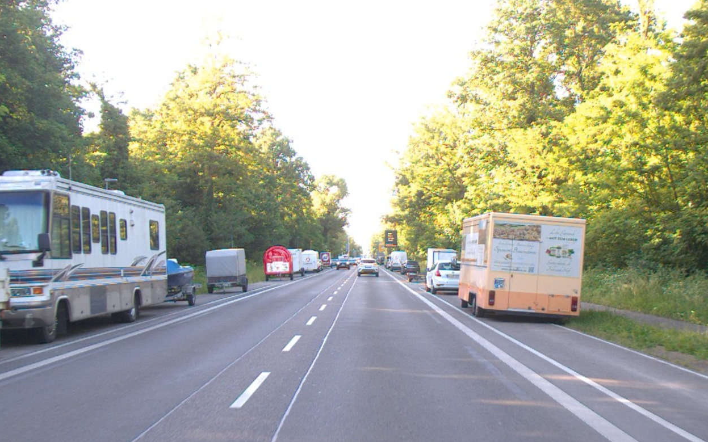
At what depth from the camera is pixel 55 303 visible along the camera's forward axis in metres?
17.6

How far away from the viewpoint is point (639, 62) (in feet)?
115

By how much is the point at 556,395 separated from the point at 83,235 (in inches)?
483

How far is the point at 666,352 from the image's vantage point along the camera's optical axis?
52.0 feet

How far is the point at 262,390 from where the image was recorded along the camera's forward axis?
10527 millimetres

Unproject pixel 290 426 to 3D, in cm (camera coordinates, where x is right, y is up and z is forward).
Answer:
(-58, -179, 832)

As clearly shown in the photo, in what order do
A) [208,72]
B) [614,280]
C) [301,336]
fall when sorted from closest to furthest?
1. [301,336]
2. [614,280]
3. [208,72]

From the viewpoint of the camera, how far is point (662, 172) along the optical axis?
110 feet

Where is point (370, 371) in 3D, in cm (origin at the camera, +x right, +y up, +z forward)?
(22, -194, 1232)

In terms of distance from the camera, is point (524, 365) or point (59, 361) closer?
point (524, 365)

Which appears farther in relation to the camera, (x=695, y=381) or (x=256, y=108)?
(x=256, y=108)

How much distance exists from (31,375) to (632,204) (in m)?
26.2

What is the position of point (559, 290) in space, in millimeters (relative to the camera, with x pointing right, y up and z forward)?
(5323, -1718, 23529)

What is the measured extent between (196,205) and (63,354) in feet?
216

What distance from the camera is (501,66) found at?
6251 cm

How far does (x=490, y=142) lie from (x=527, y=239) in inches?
1522

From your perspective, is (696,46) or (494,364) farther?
(696,46)

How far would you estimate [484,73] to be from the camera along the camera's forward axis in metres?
65.1

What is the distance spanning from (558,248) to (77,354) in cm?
1291

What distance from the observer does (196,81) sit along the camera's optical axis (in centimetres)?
7224

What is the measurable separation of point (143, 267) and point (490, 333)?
32.8 ft

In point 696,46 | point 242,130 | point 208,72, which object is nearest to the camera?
point 696,46

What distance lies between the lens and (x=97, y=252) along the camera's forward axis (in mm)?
20380
